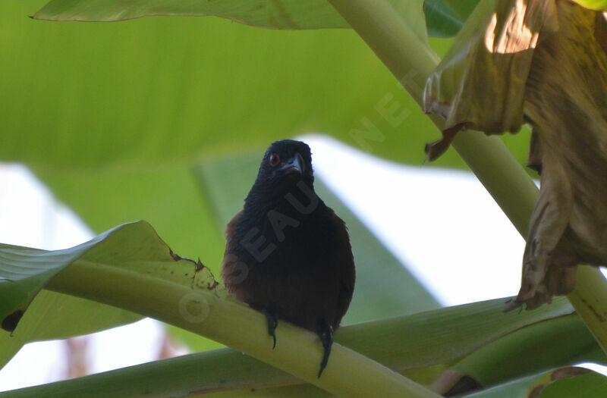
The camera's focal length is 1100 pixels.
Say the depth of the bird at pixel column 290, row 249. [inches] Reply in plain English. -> The range from the camera to the bird at pixel column 290, row 249 is 37.8 in.
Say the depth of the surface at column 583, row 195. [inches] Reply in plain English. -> The range from the camera to the surface at column 583, row 195 is 23.6 in.
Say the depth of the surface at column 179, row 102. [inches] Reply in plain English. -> The range from the camera to the surface at column 179, row 102 is 38.9 in.
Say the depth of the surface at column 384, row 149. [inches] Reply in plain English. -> The range from the camera to the surface at column 384, row 149 is 38.8 in.
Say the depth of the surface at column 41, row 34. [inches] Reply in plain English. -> The range from the camera to the surface at column 41, row 34 is 37.2 in.
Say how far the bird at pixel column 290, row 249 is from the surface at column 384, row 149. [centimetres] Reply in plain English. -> Measured in 3D, the distance from the bird at pixel column 290, row 249 to the surface at column 384, row 149 is 12.4 cm.
